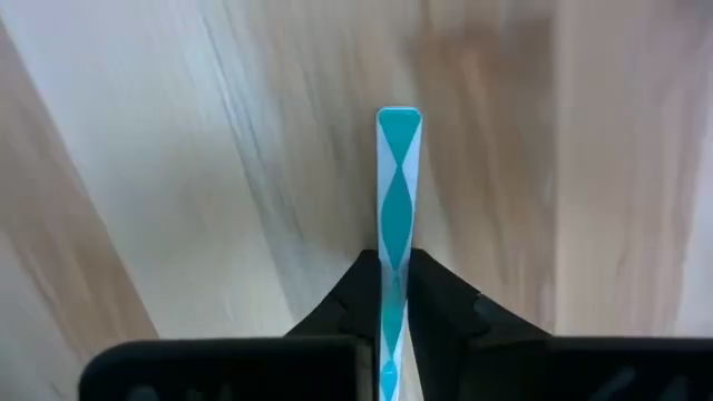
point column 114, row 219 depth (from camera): 10.3 centimeters
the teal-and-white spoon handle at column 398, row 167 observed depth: 9.7 centimeters
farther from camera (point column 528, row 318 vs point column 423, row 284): point column 528, row 318
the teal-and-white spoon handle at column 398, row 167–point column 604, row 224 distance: 6.8 centimeters
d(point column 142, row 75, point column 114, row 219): 4.3 centimeters
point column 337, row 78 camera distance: 9.2 centimeters
